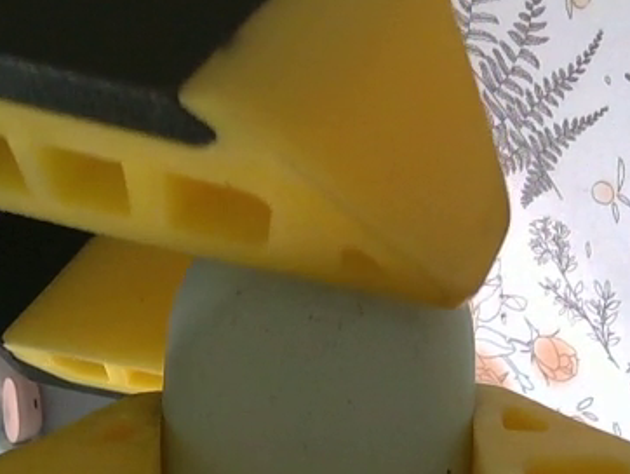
Seen from the camera, point (441, 286) lies at a depth of 7.4 cm.
Measured from the camera, the farther of point (597, 351) and point (239, 335) is point (597, 351).
The direct distance between point (597, 351) and point (441, 286) works out to 20.2 cm.
When point (512, 434) and point (576, 344) are compared by camera distance, the farther is point (576, 344).
The z-distance from the camera to point (185, 318) is 8.4 cm.
The distance between the lens and point (542, 229) is 26.6 cm.
